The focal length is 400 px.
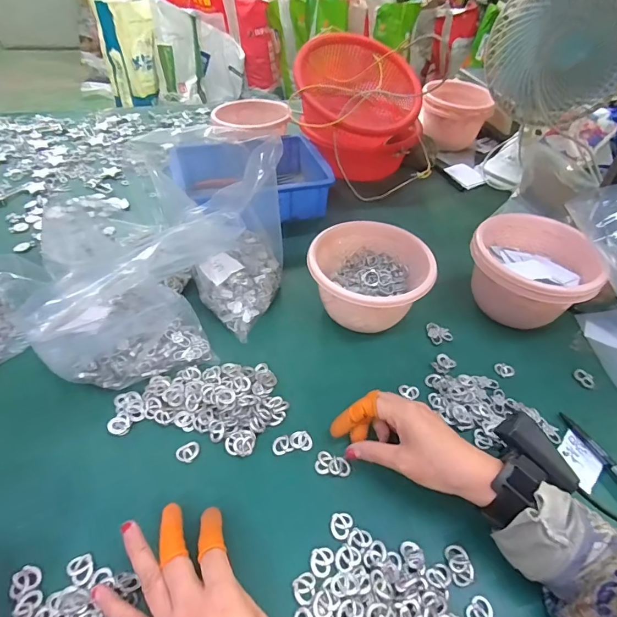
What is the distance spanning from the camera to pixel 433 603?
1.009 ft

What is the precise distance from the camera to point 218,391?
41.7 cm

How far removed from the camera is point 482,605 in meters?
0.317

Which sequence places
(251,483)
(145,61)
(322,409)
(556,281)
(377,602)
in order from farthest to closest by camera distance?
(145,61) > (556,281) > (322,409) > (251,483) > (377,602)

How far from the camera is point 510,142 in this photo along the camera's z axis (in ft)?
2.644

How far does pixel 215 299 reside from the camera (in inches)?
20.07

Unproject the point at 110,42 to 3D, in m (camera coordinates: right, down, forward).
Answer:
(-1.007, -1.354, 2.054)

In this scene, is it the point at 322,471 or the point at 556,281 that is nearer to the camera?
the point at 322,471

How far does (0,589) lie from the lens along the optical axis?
0.308 metres

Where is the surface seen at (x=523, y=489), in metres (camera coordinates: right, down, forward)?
(0.167, 0.141, 0.314)

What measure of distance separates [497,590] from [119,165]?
0.828 m

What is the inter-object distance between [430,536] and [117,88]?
2596 millimetres

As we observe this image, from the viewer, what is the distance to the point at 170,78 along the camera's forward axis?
7.367 feet

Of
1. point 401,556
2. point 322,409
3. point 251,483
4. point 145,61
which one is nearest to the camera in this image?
point 401,556

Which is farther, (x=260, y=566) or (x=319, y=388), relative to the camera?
(x=319, y=388)

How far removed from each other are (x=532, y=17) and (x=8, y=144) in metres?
0.942

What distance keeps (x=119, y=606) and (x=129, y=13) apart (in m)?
2.540

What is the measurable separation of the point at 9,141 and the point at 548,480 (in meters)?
1.023

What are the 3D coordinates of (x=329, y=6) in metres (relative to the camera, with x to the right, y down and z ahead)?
(0.125, -1.782, 2.388)

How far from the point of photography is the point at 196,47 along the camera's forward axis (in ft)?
7.472

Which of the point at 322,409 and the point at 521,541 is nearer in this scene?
the point at 521,541

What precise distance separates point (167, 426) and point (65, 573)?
13.6 centimetres

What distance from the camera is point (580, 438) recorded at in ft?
1.389
